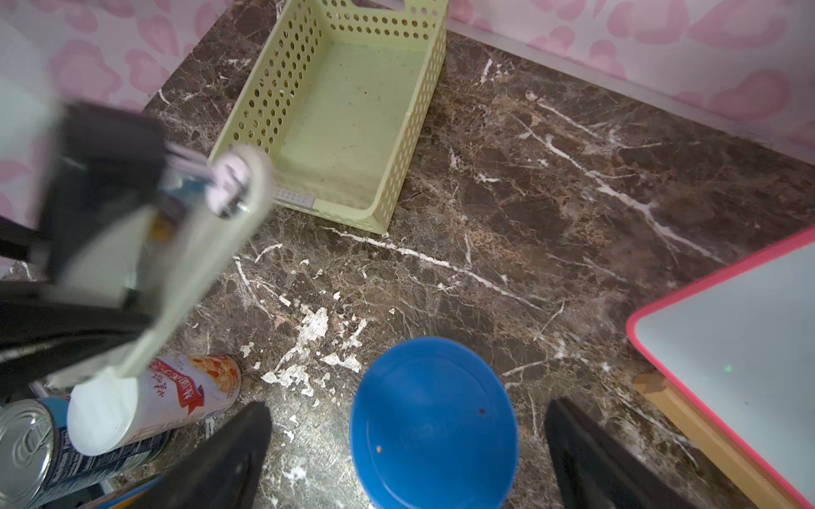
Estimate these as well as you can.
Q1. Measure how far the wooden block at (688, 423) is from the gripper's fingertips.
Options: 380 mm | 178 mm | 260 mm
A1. 260 mm

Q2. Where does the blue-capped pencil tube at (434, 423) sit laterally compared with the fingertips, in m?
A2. 0.012 m right.

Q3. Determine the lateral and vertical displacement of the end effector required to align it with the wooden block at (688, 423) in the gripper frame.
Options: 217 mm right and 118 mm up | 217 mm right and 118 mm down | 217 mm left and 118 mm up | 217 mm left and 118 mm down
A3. 217 mm right and 118 mm down

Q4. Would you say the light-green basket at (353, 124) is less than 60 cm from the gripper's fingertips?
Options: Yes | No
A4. Yes

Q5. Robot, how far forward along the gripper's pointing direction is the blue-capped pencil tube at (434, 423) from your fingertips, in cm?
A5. 1.2 cm.

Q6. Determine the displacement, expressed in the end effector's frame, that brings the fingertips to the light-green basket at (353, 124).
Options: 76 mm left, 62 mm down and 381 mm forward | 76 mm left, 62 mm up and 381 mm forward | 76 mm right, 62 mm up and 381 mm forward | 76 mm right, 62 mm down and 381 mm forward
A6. 76 mm left, 62 mm up and 381 mm forward

